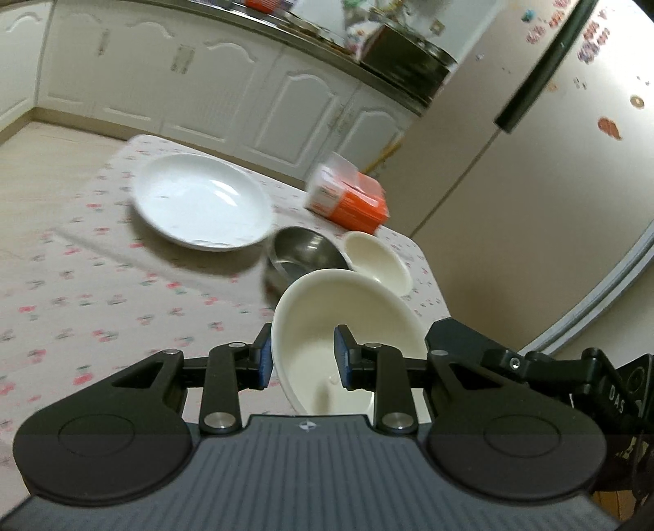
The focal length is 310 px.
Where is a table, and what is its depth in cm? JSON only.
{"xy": [102, 261], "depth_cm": 23.2}
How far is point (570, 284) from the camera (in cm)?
42.8
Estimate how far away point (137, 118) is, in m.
1.11
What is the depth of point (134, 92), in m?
1.02
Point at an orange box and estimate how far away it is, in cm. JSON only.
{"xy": [348, 196], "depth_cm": 45.5}
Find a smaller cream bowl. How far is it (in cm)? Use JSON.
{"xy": [378, 259], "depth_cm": 43.0}
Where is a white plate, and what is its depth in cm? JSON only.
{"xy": [200, 200], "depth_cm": 34.2}
